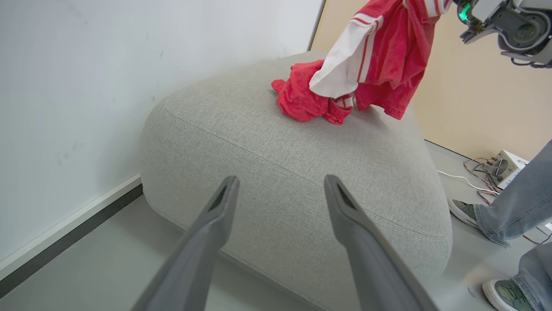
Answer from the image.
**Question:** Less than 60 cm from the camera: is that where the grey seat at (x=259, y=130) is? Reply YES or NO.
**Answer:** YES

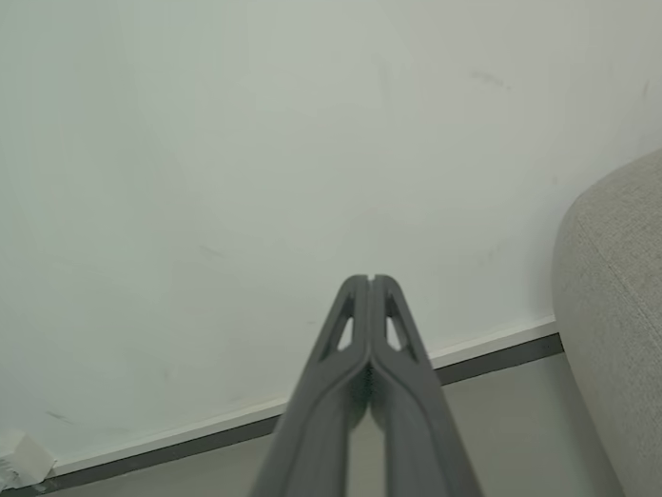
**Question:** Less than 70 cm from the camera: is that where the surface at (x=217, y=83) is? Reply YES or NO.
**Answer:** YES

